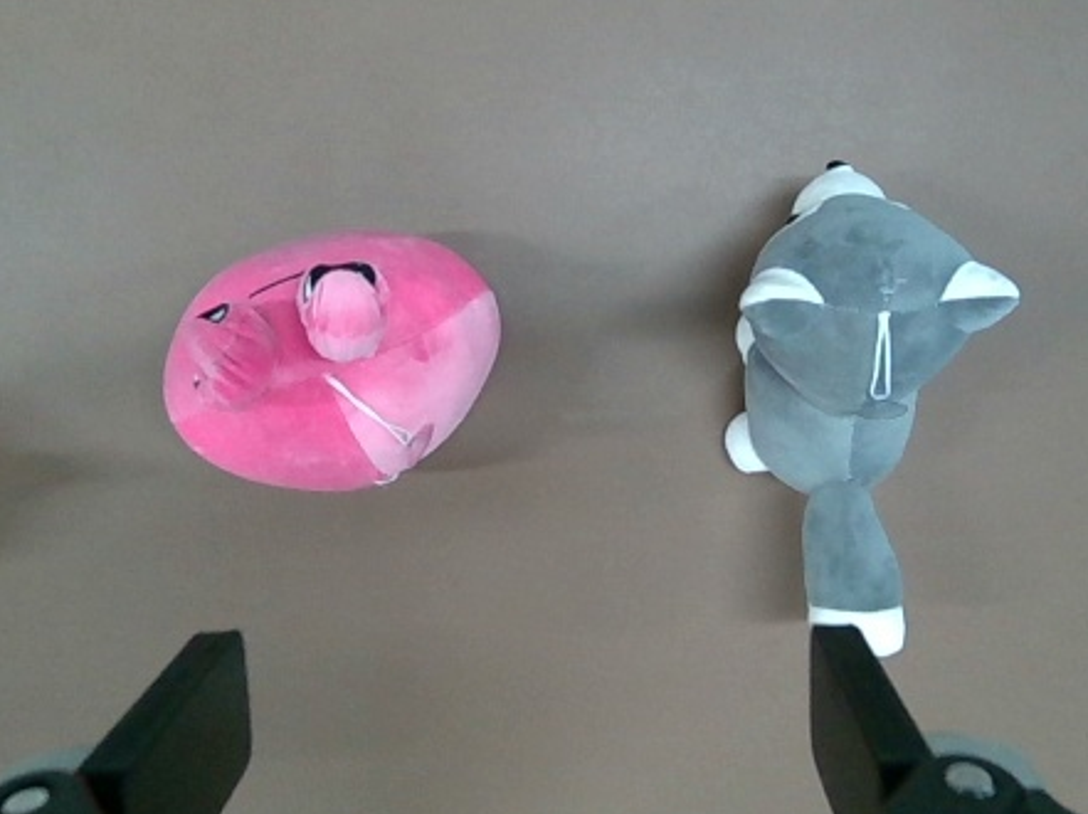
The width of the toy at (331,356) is 0.172 meters.
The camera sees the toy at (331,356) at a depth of 0.440 meters.
